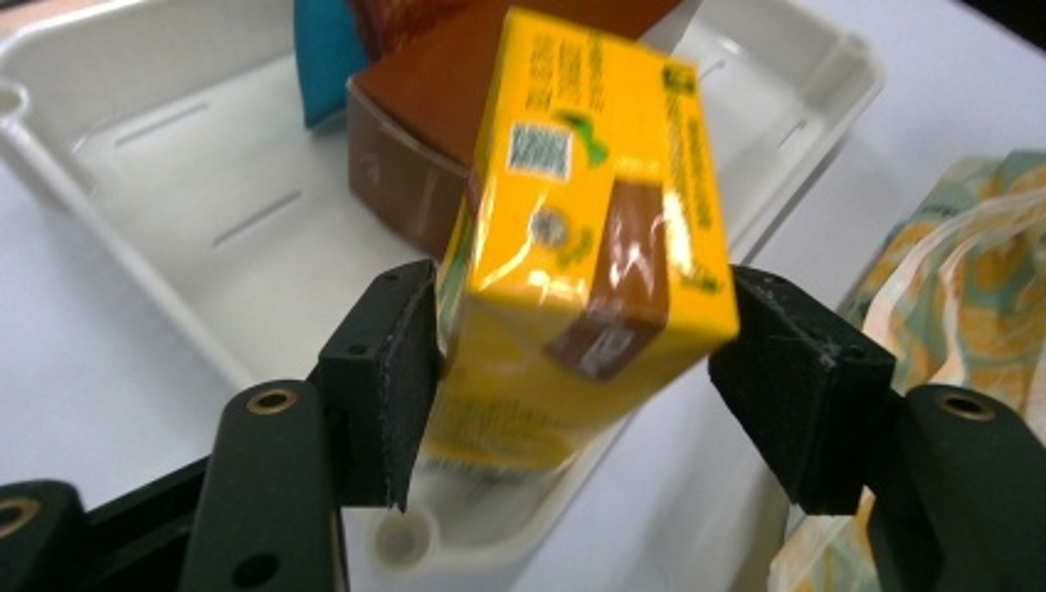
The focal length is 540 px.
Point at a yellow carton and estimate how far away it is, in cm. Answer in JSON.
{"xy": [585, 287], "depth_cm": 7.5}
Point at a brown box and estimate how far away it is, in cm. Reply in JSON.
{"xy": [420, 92], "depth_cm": 15.5}
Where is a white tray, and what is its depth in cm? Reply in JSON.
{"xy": [154, 139], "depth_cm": 19.3}
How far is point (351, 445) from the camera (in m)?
0.072
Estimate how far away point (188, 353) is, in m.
0.164
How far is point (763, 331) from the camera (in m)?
0.083
